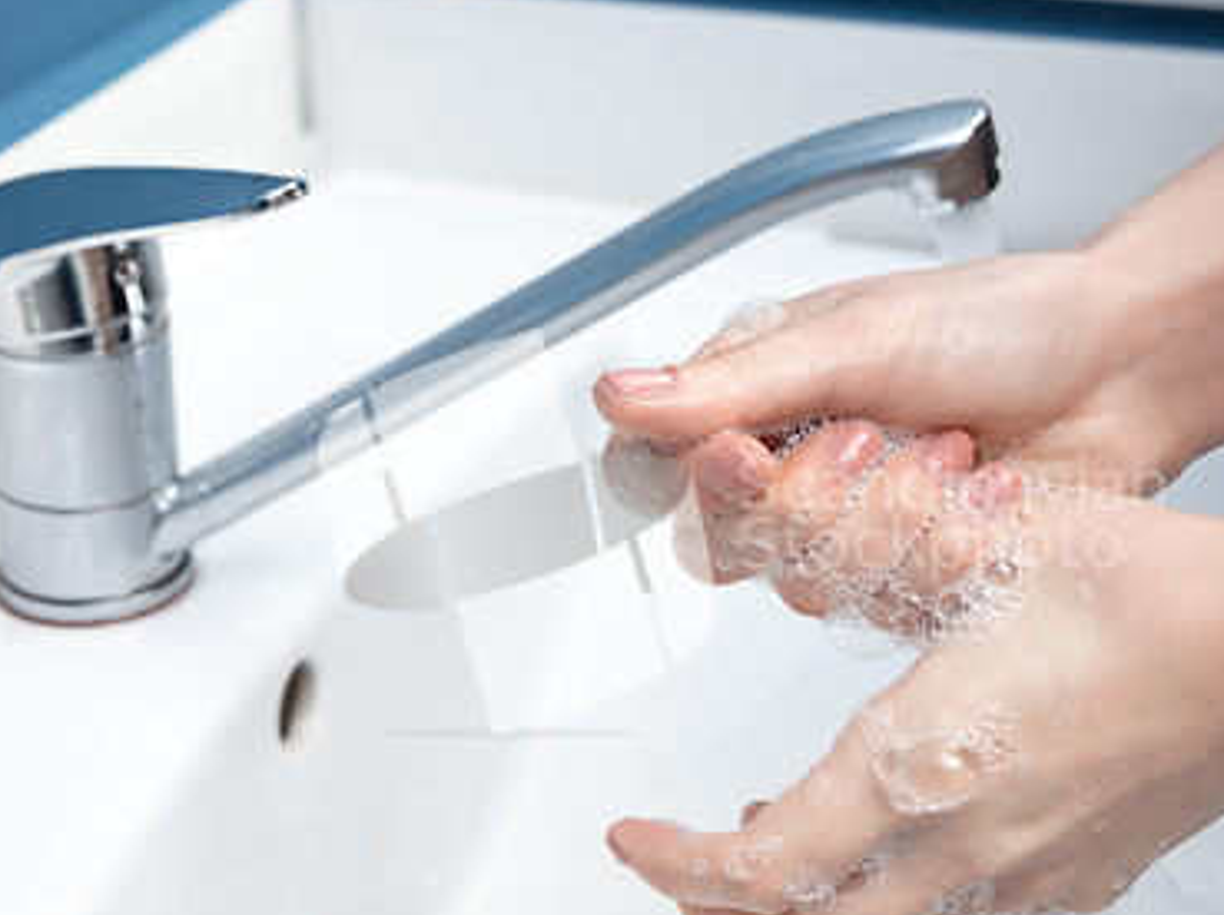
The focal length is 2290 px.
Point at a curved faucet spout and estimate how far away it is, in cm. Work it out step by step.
Pixel: (605, 283)
Endpoints: (160, 508), (983, 104)
Span in the image = sqrt((983 - 160)^2 + (508 - 104)^2) = 917 px
Actual span: about 23.5 cm
Distance from the camera = focal length * actual span / span in the image = 2290 * 23.5 / 917 = 58.7 cm
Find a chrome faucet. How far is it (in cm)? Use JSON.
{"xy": [117, 343], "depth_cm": 58.5}
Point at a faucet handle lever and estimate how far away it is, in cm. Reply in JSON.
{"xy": [87, 246], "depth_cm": 55.8}
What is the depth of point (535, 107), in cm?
86.0
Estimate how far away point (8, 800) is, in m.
0.569
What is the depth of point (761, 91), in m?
0.832
